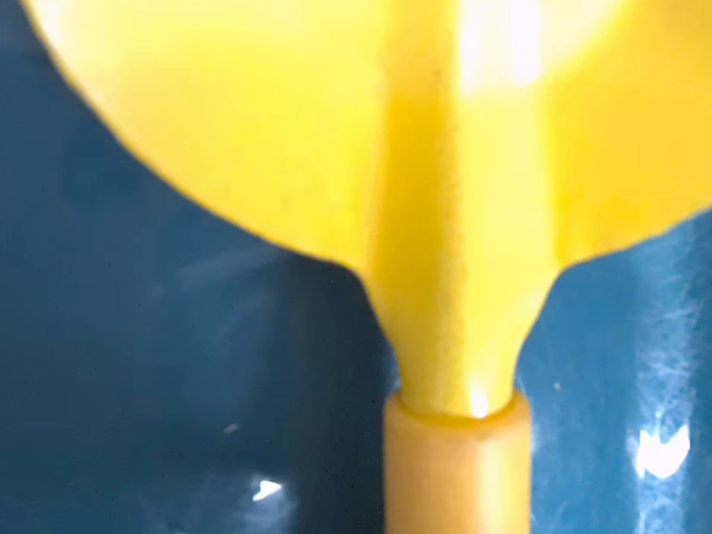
**Question:** From this vantage point, how far off is the spot at (555, 511)? Answer in a sentence.
**Answer:** The photo places the spot at (555, 511) at a depth of 10.1 cm.

**Question:** Compute the norm of the vector from the spot at (179, 394) to the spot at (382, 277). Answer in a sentence.
**Answer:** The direct distance between the spot at (179, 394) and the spot at (382, 277) works out to 2.9 cm.

**Question:** Depth reading at the spot at (179, 394)? Answer in a sentence.
**Answer:** The camera depth at the spot at (179, 394) is 7.9 cm.

**Question:** From the camera, how far is the spot at (488, 375)? Answer in a sentence.
**Answer:** The spot at (488, 375) lies at roughly 7.0 cm from the camera.

**Question:** What depth would a depth sensor at the camera report for the spot at (350, 215)? Answer in a sentence.
**Answer:** The spot at (350, 215) appears at a camera distance of 7.3 cm.

